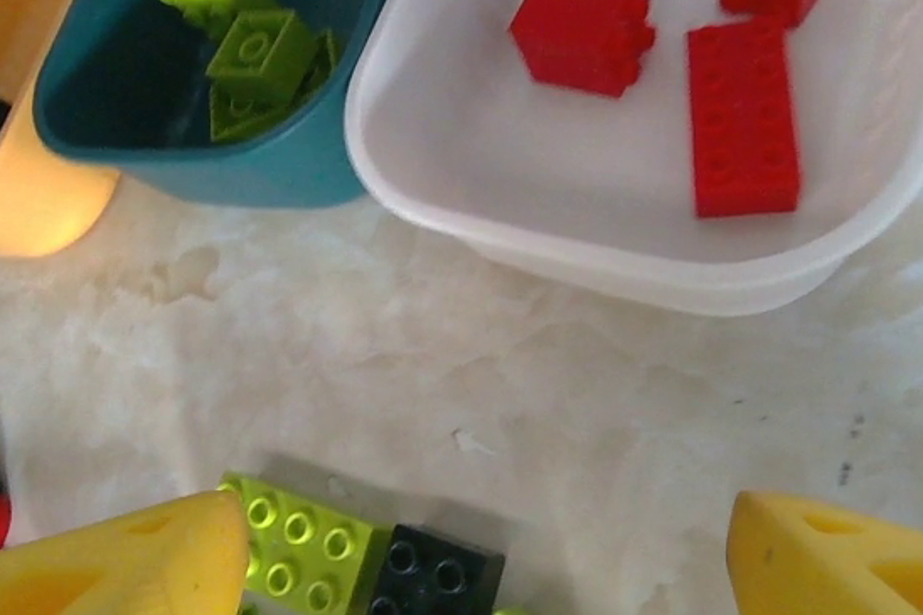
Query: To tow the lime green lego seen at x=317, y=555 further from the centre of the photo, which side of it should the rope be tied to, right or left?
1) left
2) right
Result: 1
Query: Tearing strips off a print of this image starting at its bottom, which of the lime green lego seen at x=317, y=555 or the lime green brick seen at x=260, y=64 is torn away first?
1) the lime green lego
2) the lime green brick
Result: 1
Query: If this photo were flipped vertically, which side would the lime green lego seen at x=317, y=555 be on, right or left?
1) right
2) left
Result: 2
